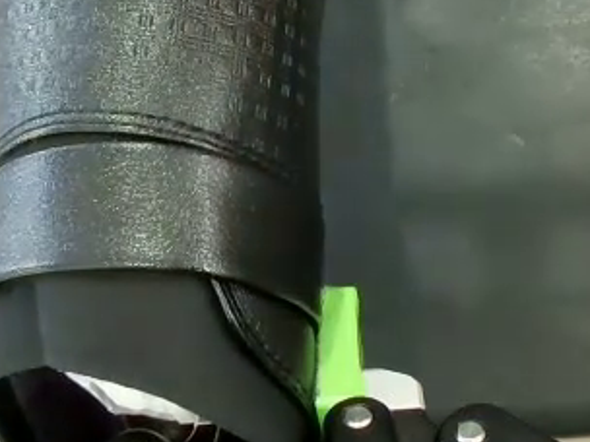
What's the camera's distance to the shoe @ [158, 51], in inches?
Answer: 4.3
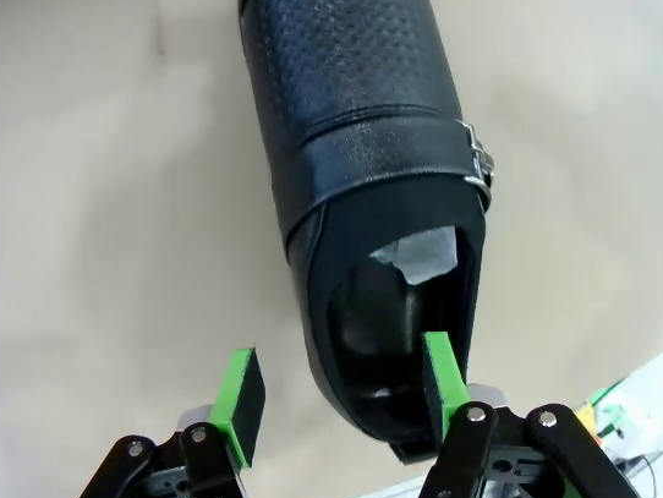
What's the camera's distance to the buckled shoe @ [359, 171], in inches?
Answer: 5.2
